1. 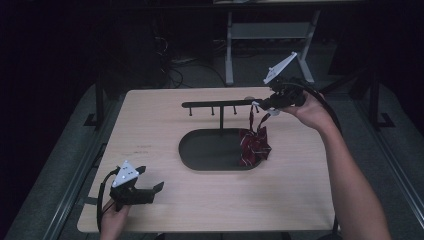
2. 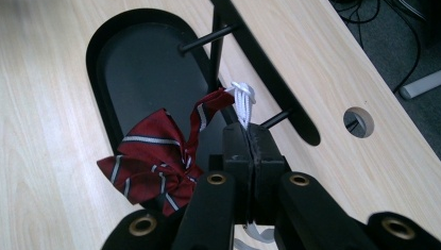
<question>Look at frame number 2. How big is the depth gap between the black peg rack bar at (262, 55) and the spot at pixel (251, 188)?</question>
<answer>5.9 cm</answer>
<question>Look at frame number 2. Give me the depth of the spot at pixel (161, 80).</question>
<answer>33.0 cm</answer>
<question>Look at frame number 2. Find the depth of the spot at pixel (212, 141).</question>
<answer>31.1 cm</answer>
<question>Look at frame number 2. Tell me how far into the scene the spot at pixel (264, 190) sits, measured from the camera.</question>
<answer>7.6 cm</answer>
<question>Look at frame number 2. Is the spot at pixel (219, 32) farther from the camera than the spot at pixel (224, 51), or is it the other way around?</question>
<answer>the spot at pixel (224, 51)</answer>
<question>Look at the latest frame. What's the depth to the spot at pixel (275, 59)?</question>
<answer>36.7 cm</answer>
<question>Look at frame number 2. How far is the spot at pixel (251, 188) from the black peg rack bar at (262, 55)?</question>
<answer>8.7 cm</answer>
